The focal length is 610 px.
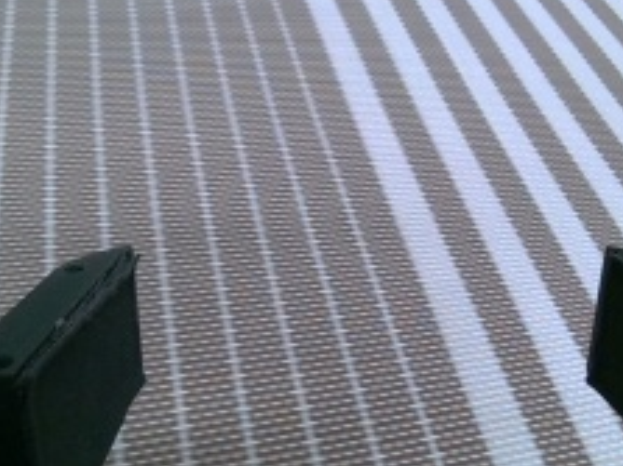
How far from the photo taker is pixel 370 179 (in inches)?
6.86

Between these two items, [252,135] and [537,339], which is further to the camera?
[252,135]

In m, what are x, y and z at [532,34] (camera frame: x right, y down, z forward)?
(0.086, -0.077, 0.237)

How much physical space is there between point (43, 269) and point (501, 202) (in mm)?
124

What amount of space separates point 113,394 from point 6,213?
0.084 metres

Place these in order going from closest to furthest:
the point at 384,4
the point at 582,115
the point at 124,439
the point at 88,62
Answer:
the point at 124,439, the point at 88,62, the point at 582,115, the point at 384,4

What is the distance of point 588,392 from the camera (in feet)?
0.465

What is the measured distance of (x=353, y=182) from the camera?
173mm

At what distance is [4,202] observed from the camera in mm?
151

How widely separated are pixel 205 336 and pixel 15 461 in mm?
73

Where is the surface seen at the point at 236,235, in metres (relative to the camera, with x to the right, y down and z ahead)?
(-0.019, 0.001, 0.155)

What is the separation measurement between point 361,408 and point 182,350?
0.041 meters

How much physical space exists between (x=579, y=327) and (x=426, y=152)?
0.067 metres

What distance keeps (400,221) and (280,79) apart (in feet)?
0.212

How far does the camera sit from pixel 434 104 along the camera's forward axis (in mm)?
200

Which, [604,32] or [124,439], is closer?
[124,439]

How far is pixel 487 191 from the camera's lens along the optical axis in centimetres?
17.9

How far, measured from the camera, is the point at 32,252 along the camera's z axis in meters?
0.143

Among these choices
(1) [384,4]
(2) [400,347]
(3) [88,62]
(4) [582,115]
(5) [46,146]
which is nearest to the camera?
(2) [400,347]

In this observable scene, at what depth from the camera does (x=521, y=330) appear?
0.492ft

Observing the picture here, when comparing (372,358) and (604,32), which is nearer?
(372,358)

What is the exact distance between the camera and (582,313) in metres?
0.156

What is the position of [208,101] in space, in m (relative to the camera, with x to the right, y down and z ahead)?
(-0.031, -0.040, 0.184)
